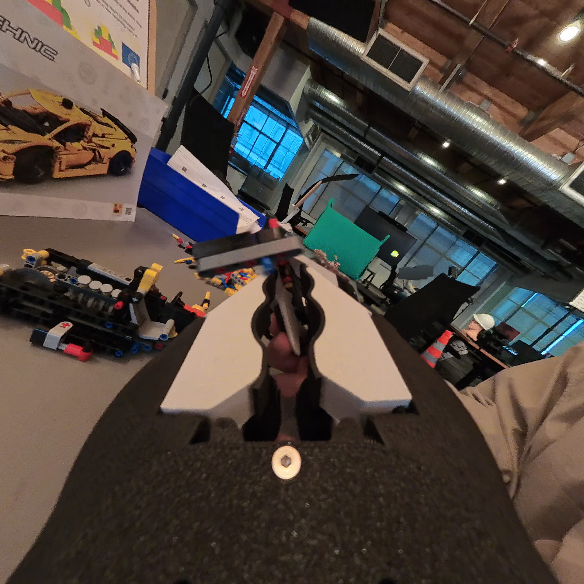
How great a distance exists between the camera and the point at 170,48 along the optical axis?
3.78 m

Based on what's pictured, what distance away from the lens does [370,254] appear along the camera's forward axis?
54.67 inches

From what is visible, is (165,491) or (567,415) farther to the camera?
(567,415)

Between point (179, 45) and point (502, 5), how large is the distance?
165.04 inches

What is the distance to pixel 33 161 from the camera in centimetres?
26.2

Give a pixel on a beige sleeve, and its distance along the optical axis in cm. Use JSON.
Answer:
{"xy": [521, 442], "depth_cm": 29.2}

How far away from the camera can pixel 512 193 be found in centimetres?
401.2

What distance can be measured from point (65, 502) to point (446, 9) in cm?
345.5

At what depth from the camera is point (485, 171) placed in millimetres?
3999

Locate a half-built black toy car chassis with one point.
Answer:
(88,303)

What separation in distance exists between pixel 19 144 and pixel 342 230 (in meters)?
1.29

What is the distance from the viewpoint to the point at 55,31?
8.93 inches

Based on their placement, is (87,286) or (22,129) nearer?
(87,286)

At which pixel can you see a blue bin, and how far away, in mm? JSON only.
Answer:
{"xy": [189, 196], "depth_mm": 480}

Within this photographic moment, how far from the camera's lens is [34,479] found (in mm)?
122

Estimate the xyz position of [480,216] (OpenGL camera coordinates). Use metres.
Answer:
(3.730, 1.492, -4.858)

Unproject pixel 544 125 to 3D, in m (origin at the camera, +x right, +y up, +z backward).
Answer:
(2.839, 1.868, -2.754)

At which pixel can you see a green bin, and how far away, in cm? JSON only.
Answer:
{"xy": [344, 243], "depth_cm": 139.9}

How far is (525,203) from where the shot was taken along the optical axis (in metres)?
4.04

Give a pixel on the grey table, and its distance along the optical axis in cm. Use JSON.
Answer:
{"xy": [47, 411], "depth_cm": 14.6}

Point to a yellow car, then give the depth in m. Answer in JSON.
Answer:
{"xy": [63, 142], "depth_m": 0.278}

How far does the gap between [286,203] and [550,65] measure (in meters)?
3.03
